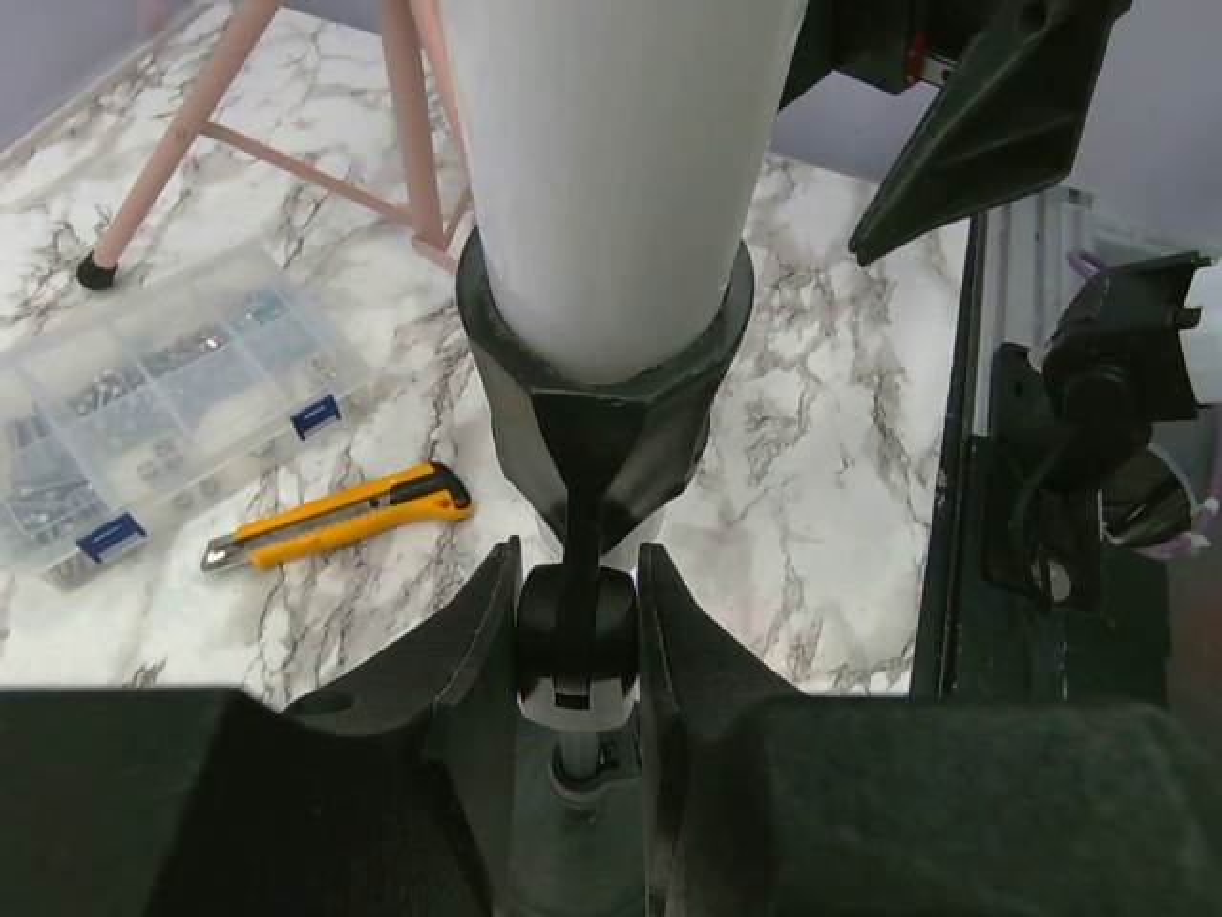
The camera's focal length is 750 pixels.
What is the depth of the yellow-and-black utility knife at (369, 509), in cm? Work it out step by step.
Real span ≈ 14.1 cm
Edges: (205, 551), (462, 486)
Span in pixels = √((462 − 205)² + (551 − 486)²) = 265 px
Distance from the camera = focal length × real span / span in pixels = 750 × 14.1 / 265 = 39.9 cm
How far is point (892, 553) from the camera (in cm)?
45.6
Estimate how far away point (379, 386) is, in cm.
48.1
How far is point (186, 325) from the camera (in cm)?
45.3
